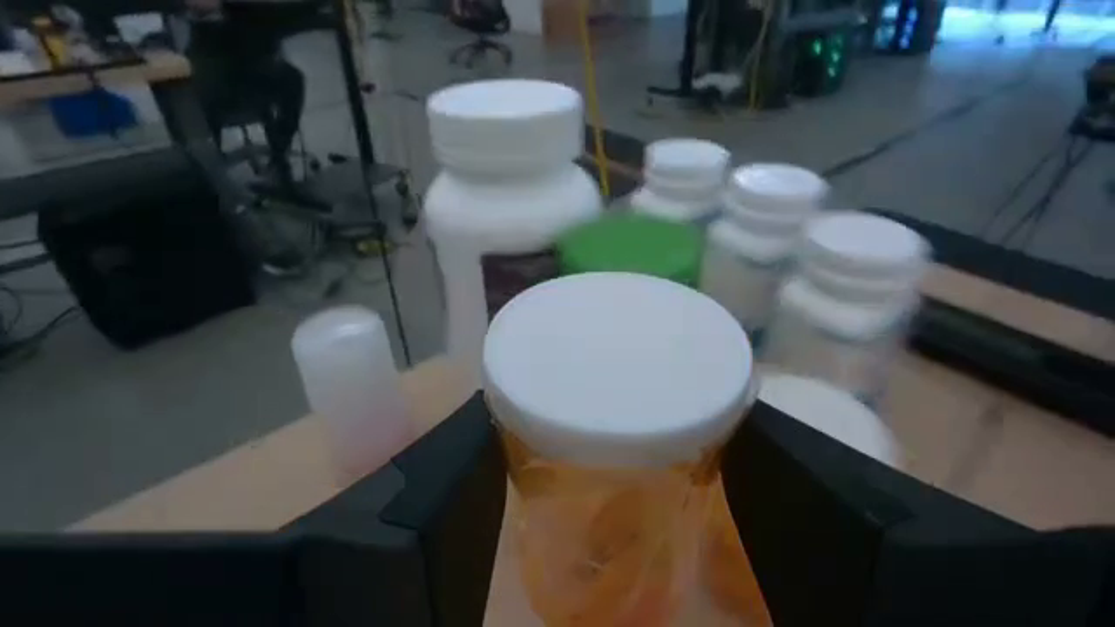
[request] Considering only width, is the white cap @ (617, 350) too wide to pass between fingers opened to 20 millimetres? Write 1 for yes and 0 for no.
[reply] 1
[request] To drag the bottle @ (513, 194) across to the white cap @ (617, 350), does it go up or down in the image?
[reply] down
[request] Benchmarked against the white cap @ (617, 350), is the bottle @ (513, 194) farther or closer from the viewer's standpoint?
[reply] farther
